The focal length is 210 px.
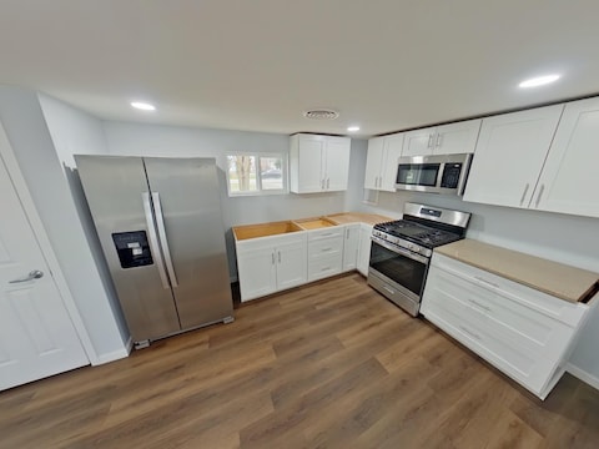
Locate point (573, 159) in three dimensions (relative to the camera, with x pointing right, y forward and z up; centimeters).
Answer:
(199, 155, 48)

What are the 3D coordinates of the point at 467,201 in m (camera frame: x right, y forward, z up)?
(1.78, 2.27, 0.25)

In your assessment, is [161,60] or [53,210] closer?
[161,60]

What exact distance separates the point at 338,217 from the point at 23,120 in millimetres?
3330

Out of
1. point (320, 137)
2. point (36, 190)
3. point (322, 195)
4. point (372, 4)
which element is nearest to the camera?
point (372, 4)

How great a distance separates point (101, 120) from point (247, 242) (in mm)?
1986

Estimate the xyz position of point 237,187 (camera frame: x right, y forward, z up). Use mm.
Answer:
(-865, 2966, 515)

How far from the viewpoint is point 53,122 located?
148 centimetres

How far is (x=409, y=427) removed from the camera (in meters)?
1.48

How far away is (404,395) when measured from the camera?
5.50 ft

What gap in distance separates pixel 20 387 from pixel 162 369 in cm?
105

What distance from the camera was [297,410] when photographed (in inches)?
62.0

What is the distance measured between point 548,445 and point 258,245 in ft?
8.97

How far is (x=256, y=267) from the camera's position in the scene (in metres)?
2.71

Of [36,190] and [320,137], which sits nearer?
[36,190]

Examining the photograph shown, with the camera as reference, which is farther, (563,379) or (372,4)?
(563,379)

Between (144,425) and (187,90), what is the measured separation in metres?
2.32

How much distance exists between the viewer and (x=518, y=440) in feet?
4.60

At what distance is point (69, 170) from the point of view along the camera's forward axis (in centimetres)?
160

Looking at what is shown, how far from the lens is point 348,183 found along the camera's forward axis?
3.69m

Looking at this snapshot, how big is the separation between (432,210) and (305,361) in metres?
2.30

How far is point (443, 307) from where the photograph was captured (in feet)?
7.20

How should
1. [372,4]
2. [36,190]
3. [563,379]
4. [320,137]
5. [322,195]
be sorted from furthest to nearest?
[322,195], [320,137], [563,379], [36,190], [372,4]
